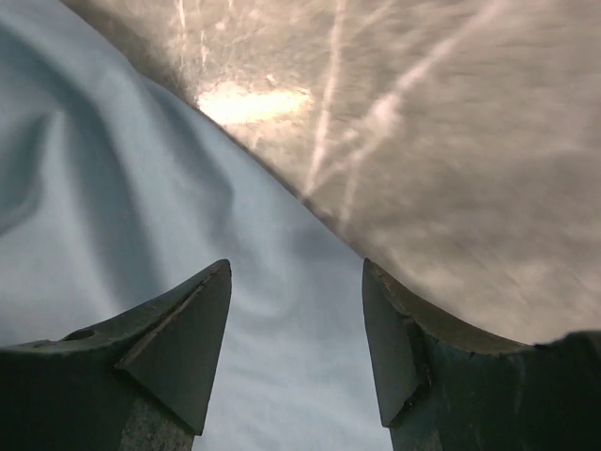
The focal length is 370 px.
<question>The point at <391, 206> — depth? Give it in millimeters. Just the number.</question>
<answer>180</answer>
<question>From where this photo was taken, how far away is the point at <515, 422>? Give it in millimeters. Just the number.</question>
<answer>44</answer>
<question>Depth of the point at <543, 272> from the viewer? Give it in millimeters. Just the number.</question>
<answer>174</answer>
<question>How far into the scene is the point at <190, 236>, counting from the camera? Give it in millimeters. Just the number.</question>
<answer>207</answer>
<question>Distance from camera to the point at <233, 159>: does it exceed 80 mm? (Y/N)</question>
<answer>Y</answer>
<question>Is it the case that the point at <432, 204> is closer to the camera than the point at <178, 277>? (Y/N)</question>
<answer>Y</answer>
